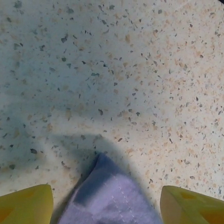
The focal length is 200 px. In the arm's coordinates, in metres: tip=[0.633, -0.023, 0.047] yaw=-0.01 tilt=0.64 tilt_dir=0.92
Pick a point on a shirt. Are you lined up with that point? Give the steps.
Shirt: pixel (111, 207)
Going straight down, the gripper lands at: (92, 184)
Gap right in the image ≈ 0.015 m
Gap up in the image ≈ -0.018 m
Image right, in the arm's axes = (cos(yaw), sin(yaw)) = (cos(-0.01), sin(-0.01)) = (1.000, -0.010)
Image up, in the arm's axes = (-sin(yaw), cos(yaw)) = (0.010, 1.000)
Move = gap right × image right + gap up × image up = 0.015 × (1.000, -0.010) + (-0.018) × (0.010, 1.000) = (0.015, -0.018) m
Goal = tip + move = (0.633, -0.023) + (0.015, -0.018) = (0.648, -0.041) m
Distance to move = √(0.015² + (-0.018)²) = 0.023 m
Lined up (within 0.02 m)? 0.023 ≥ 0.02, so no
